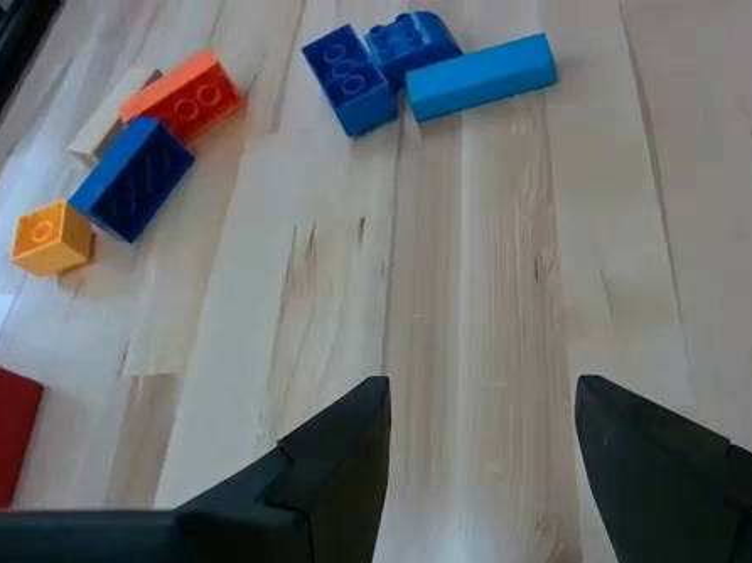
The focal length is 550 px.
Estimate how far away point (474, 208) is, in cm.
25.9
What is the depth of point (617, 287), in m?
0.223
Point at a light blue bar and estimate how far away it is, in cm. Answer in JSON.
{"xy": [503, 69], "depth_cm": 27.6}
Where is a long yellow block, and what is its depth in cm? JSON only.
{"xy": [53, 233], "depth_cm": 29.6}
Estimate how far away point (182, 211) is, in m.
0.308
